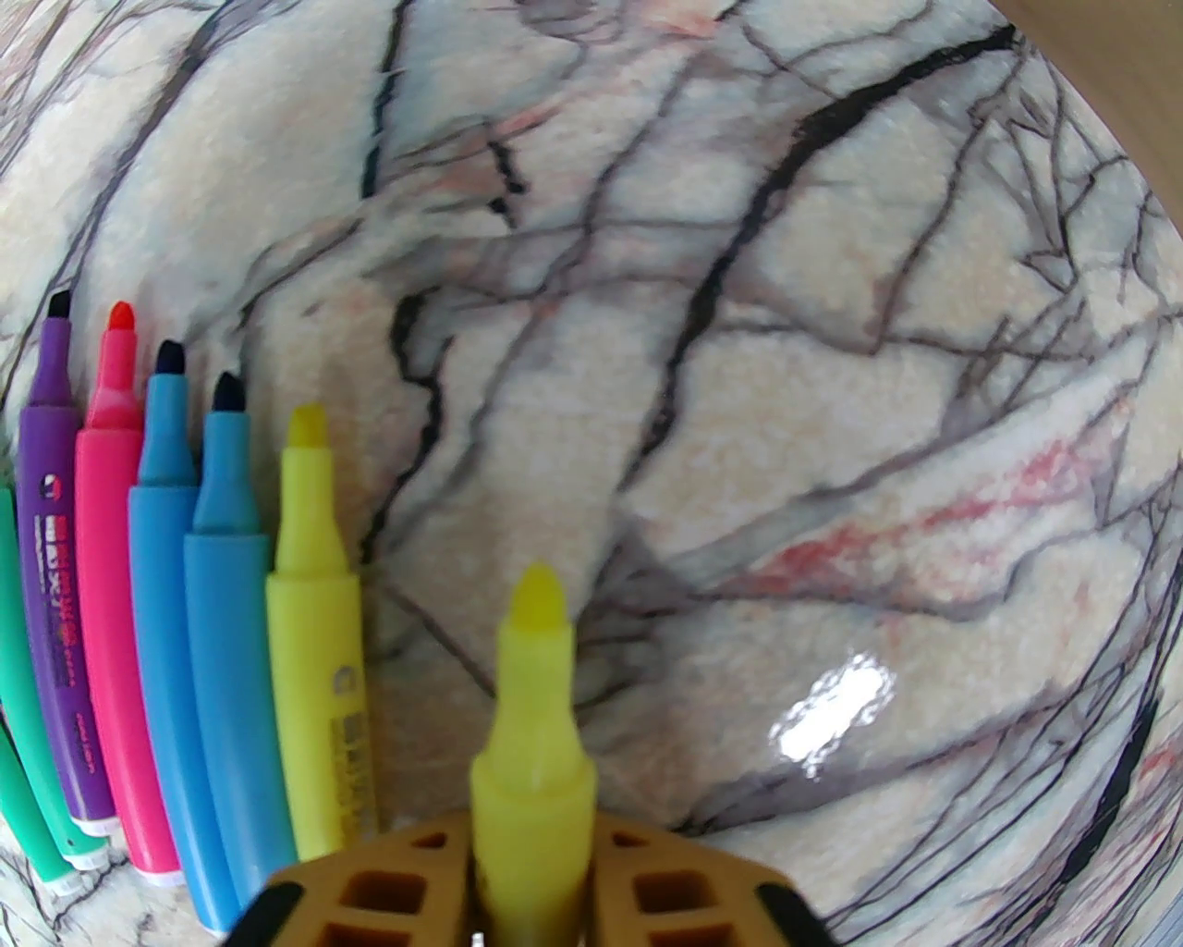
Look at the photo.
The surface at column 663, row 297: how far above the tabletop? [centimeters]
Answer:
0.0 cm
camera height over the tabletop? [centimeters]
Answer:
9.2 cm
